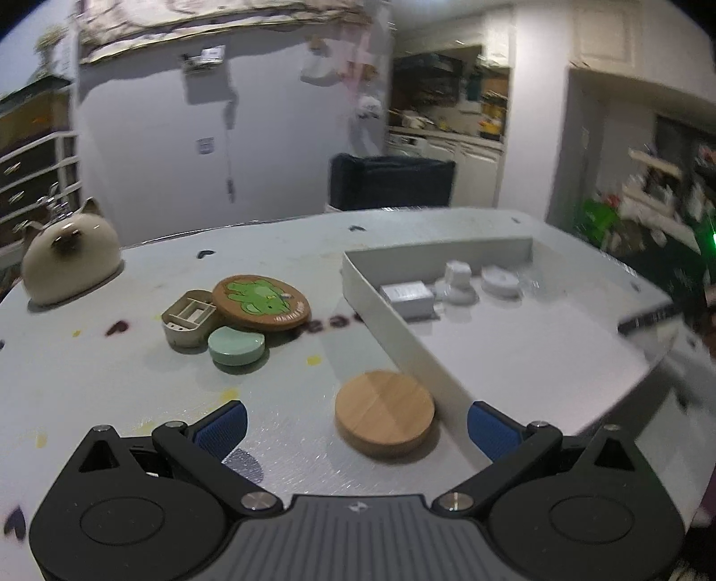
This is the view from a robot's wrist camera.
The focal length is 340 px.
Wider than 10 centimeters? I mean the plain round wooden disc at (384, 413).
Nope
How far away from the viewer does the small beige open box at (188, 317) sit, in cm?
About 29.6 centimeters from the camera.
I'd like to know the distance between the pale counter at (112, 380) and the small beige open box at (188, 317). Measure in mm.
Roughly 98 millimeters in a straight line.
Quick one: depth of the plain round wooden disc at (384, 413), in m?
About 0.212 meters from the camera.
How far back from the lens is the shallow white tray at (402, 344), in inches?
Maybe 9.9 inches.
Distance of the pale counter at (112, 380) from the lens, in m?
Roughly 0.233 meters from the viewpoint.
